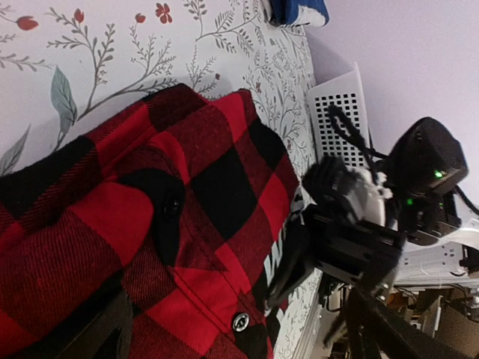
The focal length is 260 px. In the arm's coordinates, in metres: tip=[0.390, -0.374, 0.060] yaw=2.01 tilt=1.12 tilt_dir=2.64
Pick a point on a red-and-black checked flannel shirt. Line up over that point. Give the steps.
Red-and-black checked flannel shirt: at (163, 206)
Where the gripper would land: (192, 293)
Gap right in the image: about -0.017 m
Gap up in the image: about 0.040 m
Image right, in the arm's axes = (cos(yaw), sin(yaw)) = (cos(2.01), sin(2.01)) = (-0.425, 0.905)
Image up, in the arm's axes = (-sin(yaw), cos(yaw)) = (-0.905, -0.425)
Move = gap right * image right + gap up * image up = -0.017 * (-0.425, 0.905) + 0.040 * (-0.905, -0.425) = (-0.029, -0.032) m
Target = tip + move = (0.390, -0.374) + (-0.029, -0.032) = (0.361, -0.406) m
Length of the move = sqrt((-0.029)^2 + (-0.032)^2) = 0.043 m
Lined up to begin with (within 0.02 m)? 0.043 >= 0.02, so no
